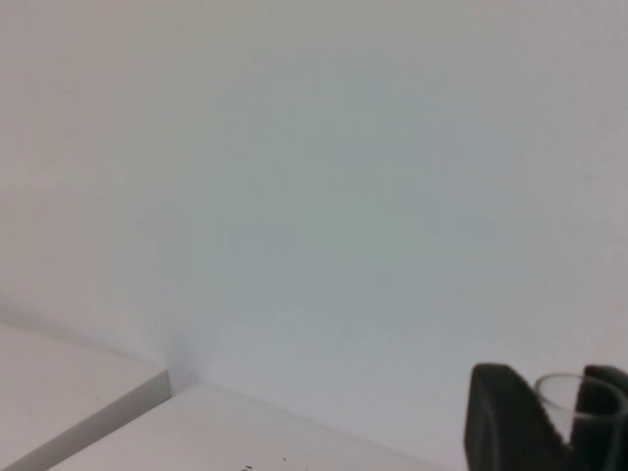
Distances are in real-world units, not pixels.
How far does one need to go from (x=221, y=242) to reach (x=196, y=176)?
63 millimetres

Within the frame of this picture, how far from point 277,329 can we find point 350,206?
0.147 metres

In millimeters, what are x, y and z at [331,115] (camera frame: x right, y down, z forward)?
(19, -93, 437)

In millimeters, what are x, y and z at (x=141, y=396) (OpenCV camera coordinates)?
(-164, 155, 595)

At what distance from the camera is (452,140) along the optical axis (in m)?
0.399

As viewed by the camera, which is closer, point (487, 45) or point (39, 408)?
point (487, 45)

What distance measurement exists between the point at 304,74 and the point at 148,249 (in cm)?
24.8

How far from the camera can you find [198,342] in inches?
23.34

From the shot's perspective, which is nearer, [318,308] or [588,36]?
[588,36]

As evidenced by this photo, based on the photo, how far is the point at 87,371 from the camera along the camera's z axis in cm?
61.8

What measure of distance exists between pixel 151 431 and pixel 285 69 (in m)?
0.342

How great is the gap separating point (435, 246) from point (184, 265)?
250 mm

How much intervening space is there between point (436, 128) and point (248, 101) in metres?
0.152

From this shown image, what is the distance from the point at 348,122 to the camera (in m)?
0.432

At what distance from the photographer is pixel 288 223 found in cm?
48.9

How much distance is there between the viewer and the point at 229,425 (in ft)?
1.780

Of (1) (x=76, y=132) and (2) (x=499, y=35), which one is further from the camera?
(1) (x=76, y=132)

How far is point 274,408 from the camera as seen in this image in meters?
0.559

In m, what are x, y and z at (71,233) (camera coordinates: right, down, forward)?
(-0.249, -0.009, 0.633)

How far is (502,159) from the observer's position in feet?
1.270

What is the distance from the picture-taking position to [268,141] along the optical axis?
469mm
